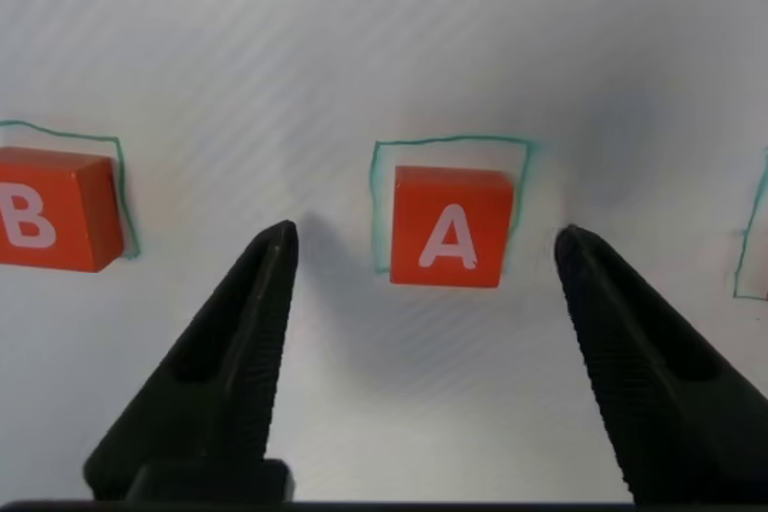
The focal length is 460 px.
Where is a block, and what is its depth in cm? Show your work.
Position in the image: (448, 225)
Opposite edges: (448, 285), (454, 169)
Apparent size = sqrt((454 - 448)**2 + (285 - 169)**2) = 116 px
Real size ~ 3.1 cm
Depth = focal length * real size / apparent size = 460 * 3.1 / 116 = 12.3 cm
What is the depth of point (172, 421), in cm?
6.9
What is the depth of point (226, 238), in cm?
13.5
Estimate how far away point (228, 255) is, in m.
0.137
